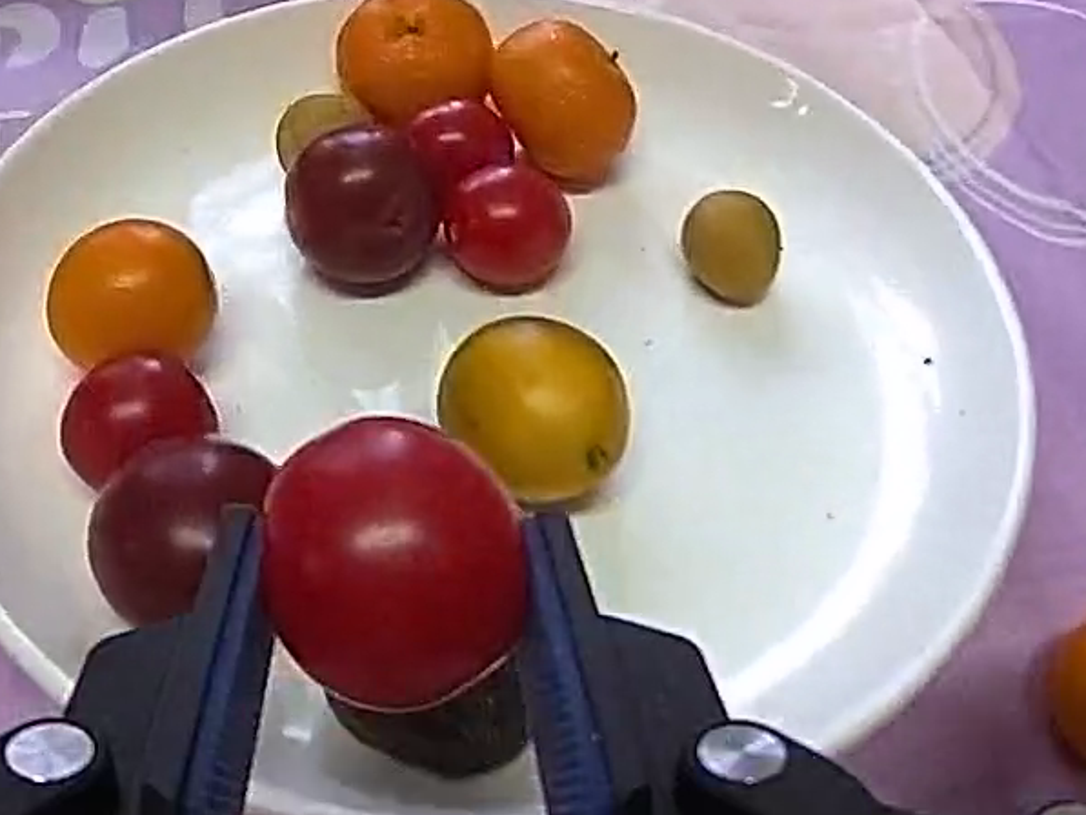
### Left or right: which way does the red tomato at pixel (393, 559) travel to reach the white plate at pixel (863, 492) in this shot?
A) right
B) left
A

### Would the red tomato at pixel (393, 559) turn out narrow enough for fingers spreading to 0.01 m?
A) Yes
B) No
B

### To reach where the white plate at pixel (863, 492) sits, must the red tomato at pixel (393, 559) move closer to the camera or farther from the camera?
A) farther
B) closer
A

